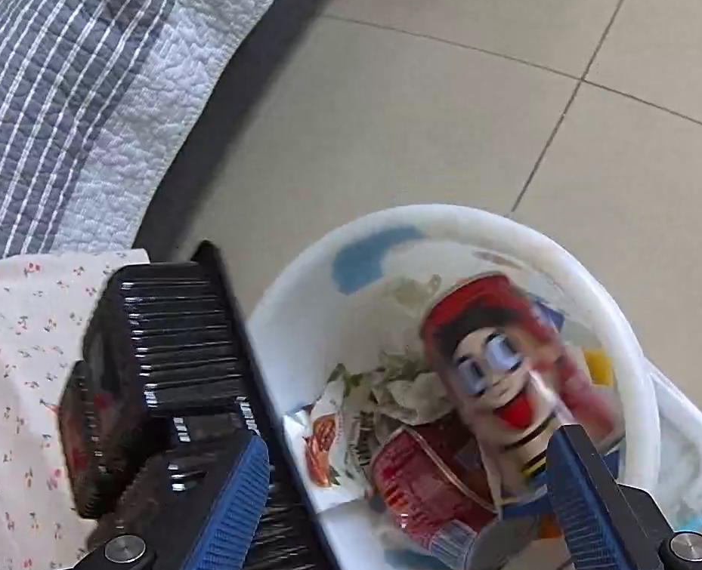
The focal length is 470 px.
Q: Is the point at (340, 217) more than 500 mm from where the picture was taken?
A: Yes.
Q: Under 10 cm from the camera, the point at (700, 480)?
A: No.
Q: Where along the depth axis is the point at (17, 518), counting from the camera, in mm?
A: 328 mm.
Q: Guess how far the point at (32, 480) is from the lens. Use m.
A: 0.327 m.
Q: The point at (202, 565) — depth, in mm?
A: 73 mm.
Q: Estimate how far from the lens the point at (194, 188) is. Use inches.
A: 28.2 in.
